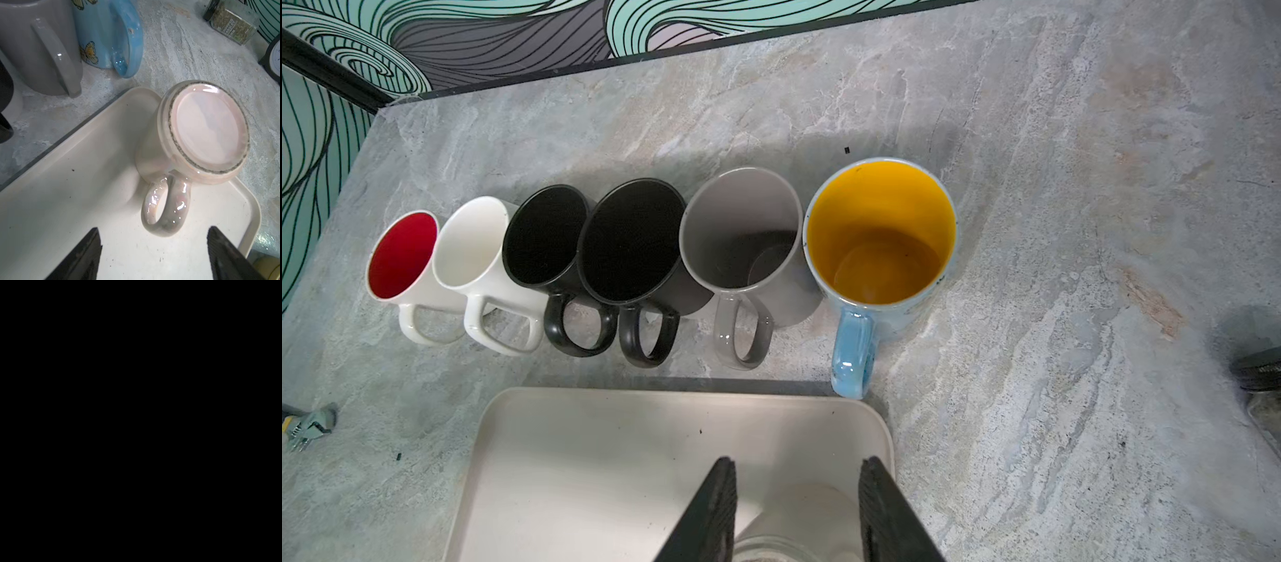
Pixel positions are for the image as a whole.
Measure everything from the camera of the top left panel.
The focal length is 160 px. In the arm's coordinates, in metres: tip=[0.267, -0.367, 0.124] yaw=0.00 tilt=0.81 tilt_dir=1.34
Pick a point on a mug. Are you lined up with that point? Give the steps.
Mug: at (206, 131)
Spot straight below the gripper: (131, 216)
Gap right in the image ≈ 0.042 m
Gap up in the image ≈ 0.064 m
Image right, in the arm's axes = (cos(yaw), sin(yaw)) = (cos(0.00), sin(0.00)) = (1.000, 0.000)
Image up, in the arm's axes = (-sin(yaw), cos(yaw)) = (0.000, 1.000)
Move = gap right × image right + gap up × image up = 0.042 × (1.000, 0.000) + 0.064 × (0.000, 1.000) = (0.042, 0.064) m
Target = tip + move = (0.267, -0.367) + (0.042, 0.064) = (0.309, -0.303) m
Distance to move = √(0.042² + 0.064²) = 0.077 m
Lined up (within 0.02 m)? 0.077 ≥ 0.02, so no
